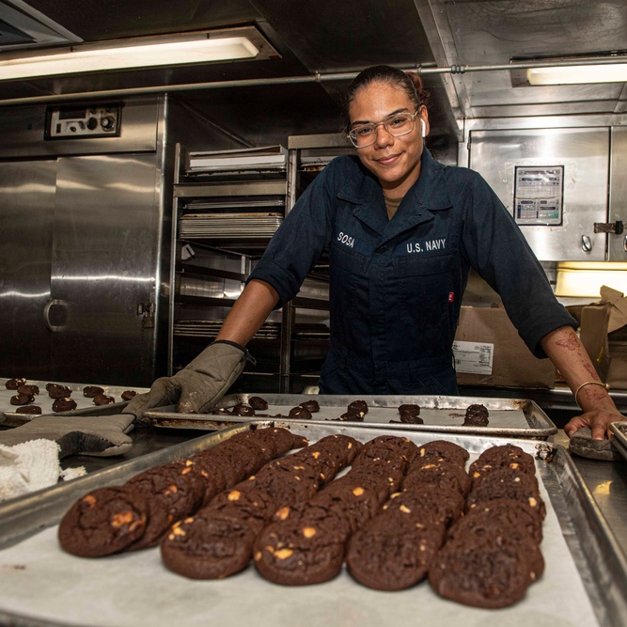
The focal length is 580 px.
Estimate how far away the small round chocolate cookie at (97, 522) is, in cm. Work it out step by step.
Endpoints: (59, 523), (148, 523)
Real size ≈ 13.1 cm
Size in pixels = 148 − 59 = 89 px
Distance from the camera = focal length × real size ÷ size in pixels = 580 × 13.1 ÷ 89 = 85.4 cm
